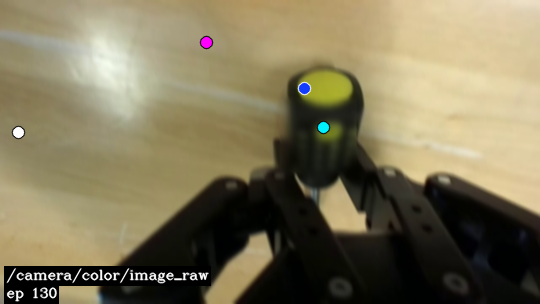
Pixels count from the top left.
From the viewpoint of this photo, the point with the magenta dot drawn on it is 0.148 m away.
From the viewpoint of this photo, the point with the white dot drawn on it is 0.193 m away.
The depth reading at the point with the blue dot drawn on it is 0.136 m.
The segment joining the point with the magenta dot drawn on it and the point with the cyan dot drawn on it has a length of 0.070 m.
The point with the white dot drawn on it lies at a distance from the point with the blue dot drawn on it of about 0.182 m.
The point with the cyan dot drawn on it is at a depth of 0.131 m.
